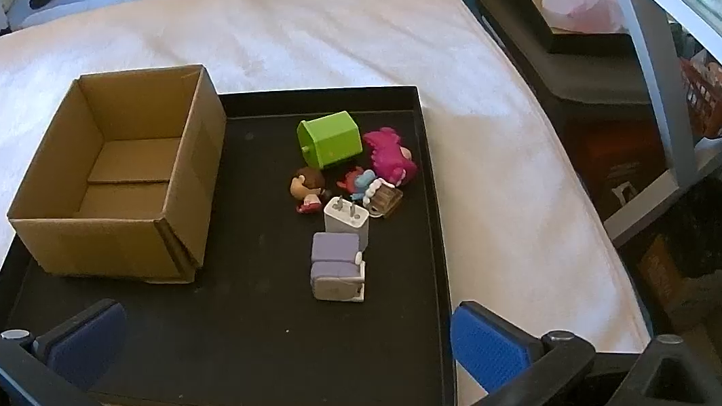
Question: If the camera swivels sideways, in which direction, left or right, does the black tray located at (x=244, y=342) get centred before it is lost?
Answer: Left

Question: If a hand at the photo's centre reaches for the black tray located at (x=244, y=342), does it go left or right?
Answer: Left

